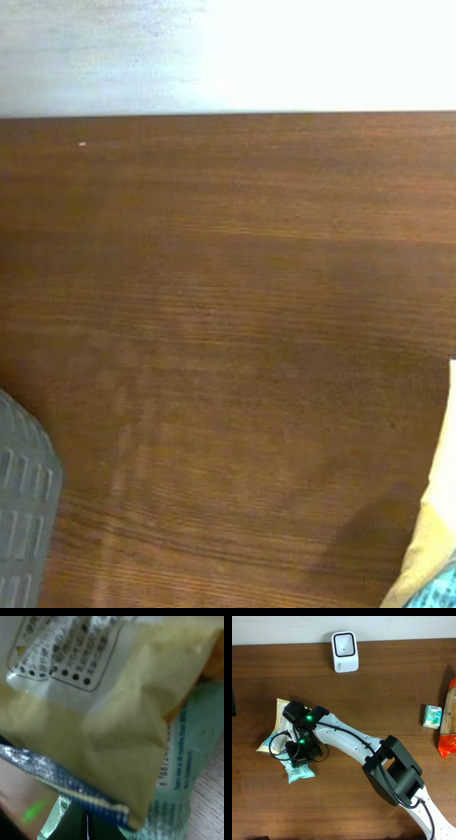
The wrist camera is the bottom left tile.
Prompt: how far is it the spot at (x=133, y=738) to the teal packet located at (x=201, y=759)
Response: approx. 3.8 centimetres

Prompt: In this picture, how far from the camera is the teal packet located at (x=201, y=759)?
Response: approx. 8.7 centimetres

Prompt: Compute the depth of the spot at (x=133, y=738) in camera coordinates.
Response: approx. 6.6 centimetres

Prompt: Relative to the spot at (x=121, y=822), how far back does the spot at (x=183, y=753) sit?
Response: approx. 2.1 centimetres

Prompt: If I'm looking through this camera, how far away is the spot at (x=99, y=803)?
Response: approx. 6.5 centimetres

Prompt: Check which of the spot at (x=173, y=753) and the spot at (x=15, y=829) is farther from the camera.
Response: the spot at (x=15, y=829)

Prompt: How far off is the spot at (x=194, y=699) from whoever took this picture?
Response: approx. 7.6 centimetres

